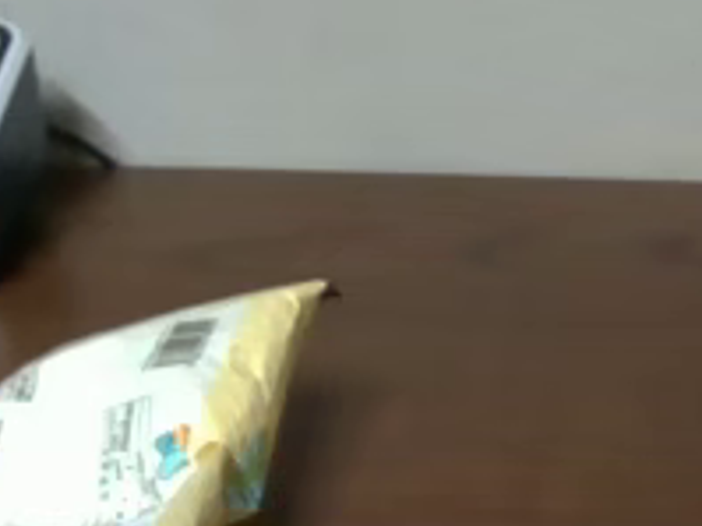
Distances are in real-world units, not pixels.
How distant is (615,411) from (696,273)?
0.401ft

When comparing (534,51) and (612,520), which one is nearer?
(612,520)

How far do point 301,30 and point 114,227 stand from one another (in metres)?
0.136

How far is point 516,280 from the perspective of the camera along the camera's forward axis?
50.9cm

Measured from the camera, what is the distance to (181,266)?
1.729 ft

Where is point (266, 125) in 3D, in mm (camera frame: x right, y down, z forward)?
(-42, -71, 613)

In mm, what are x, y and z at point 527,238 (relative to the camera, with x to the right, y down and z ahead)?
(85, -11, 545)

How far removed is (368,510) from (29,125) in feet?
0.920

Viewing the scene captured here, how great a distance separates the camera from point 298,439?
408mm

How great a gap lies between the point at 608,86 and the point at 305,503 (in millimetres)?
303

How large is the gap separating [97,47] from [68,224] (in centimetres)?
9.7

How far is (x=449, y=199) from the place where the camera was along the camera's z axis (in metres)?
0.588

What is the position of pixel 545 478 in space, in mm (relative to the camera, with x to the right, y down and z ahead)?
(67, 74, 384)

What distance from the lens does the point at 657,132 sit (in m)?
0.589

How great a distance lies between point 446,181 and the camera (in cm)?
60.7

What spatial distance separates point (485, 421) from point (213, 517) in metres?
0.143

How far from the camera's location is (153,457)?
317 millimetres

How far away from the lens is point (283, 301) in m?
0.361

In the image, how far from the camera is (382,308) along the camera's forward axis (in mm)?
489
